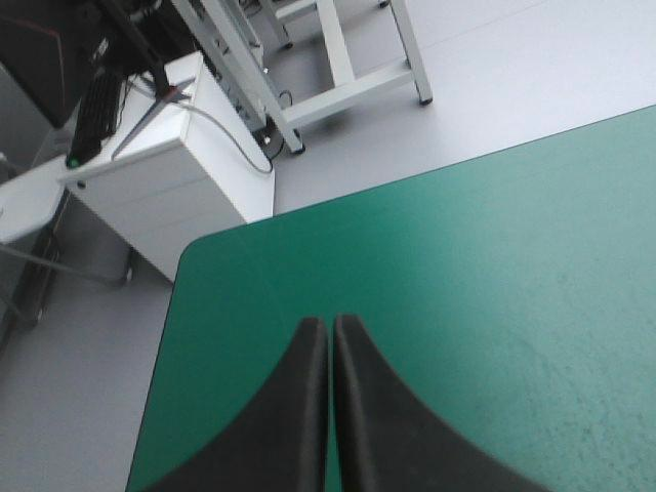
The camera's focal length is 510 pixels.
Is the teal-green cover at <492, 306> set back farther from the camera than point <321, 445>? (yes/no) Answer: Yes.
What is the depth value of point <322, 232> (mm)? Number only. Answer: 607
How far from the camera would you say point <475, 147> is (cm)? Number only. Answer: 142.5
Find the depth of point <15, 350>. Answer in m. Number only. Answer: 1.750
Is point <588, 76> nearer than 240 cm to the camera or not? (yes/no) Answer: Yes.
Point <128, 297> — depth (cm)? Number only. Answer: 170.4
